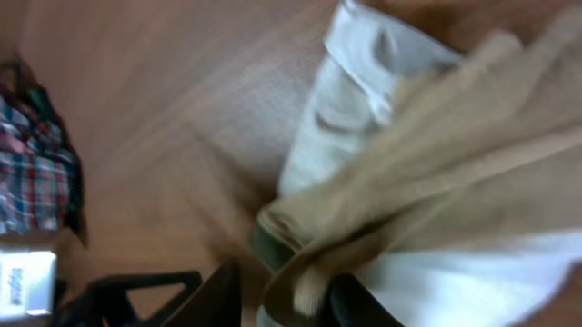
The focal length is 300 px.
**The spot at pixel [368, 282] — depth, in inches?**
6.3 inches

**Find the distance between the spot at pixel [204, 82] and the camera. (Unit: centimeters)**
21.9 centimeters

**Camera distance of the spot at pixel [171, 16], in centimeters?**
22.2 centimeters

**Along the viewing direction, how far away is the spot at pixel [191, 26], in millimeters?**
212 millimeters

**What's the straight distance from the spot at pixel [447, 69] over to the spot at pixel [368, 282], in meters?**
0.113 meters

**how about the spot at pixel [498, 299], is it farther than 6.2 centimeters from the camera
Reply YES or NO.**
YES

